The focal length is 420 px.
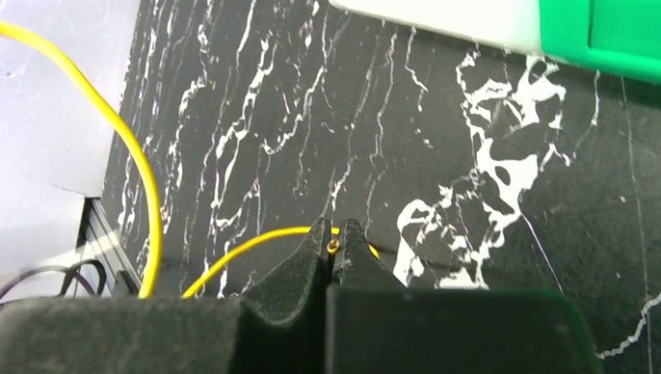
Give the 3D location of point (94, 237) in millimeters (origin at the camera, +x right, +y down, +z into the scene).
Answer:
(-361, 77, 666)

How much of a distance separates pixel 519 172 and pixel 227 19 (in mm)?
309

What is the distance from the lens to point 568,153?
148 mm

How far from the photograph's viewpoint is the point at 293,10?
0.30 meters

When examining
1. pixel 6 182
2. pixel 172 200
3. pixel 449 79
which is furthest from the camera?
pixel 6 182

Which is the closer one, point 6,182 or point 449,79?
point 449,79

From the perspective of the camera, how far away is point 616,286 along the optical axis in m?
0.13

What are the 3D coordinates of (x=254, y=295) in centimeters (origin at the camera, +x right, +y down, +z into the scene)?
(-1.4, 2.1, 8.1)

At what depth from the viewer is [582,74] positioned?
5.75 inches

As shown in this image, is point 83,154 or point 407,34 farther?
point 83,154

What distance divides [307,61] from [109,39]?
0.49m

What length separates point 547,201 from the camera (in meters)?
0.15

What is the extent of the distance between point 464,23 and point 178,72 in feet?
1.25

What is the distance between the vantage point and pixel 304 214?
0.873 feet

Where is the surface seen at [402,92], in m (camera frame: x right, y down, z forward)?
(0.037, -0.049, 0.213)

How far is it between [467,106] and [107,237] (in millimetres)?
583

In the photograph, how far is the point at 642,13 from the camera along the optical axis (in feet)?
0.32

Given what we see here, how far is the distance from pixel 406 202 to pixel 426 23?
0.08 metres

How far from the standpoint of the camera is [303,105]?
0.28 meters

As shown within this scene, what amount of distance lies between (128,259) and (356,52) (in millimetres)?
422

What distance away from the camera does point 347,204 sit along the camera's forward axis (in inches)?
9.32

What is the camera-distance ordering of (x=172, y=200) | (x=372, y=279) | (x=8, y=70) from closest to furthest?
1. (x=372, y=279)
2. (x=172, y=200)
3. (x=8, y=70)

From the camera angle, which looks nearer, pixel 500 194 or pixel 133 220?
pixel 500 194
